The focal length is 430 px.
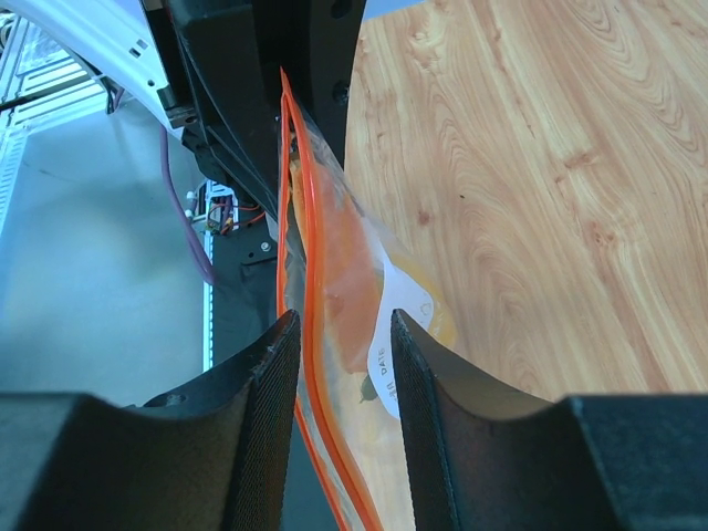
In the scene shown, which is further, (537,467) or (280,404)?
(280,404)

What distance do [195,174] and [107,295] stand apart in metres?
0.190

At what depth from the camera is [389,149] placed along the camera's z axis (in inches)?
19.93

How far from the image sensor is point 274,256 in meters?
0.476

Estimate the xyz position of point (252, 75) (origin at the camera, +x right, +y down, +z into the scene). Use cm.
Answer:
(-3.2, -6.2, 14.1)

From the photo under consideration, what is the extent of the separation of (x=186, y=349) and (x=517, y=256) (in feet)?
1.172

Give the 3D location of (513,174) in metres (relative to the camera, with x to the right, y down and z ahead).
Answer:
(0.174, -0.094, 0.451)

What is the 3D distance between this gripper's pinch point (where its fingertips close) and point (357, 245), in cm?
4.8

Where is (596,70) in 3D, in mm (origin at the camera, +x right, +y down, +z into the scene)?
(279, -218, 477)

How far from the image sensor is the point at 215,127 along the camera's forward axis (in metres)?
0.186

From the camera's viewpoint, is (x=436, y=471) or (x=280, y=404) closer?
(x=436, y=471)

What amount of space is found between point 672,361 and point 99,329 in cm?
58.5

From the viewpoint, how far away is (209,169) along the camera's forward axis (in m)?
0.425

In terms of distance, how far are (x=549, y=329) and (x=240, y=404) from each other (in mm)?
365

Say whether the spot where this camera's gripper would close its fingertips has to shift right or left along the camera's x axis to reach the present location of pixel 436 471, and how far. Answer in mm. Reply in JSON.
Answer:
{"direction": "right", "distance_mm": 17}

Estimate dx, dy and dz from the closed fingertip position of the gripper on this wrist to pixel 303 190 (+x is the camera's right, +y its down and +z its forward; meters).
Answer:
(-0.017, -0.049, 0.017)

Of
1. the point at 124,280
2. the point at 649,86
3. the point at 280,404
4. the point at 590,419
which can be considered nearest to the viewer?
the point at 590,419

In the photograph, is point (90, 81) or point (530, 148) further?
point (90, 81)

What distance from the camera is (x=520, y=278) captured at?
0.404m

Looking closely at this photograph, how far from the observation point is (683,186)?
39.9 centimetres

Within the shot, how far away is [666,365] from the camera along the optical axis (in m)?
0.343

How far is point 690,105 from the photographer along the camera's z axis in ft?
1.411

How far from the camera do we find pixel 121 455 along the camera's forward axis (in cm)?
3.9

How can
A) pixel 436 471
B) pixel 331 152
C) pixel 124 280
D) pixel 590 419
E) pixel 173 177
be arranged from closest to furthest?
pixel 590 419 < pixel 436 471 < pixel 331 152 < pixel 124 280 < pixel 173 177

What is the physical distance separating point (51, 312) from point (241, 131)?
0.523 m

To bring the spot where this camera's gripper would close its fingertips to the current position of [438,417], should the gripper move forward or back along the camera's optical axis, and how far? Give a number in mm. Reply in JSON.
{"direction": "back", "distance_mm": 75}

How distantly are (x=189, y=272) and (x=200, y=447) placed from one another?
48.6cm
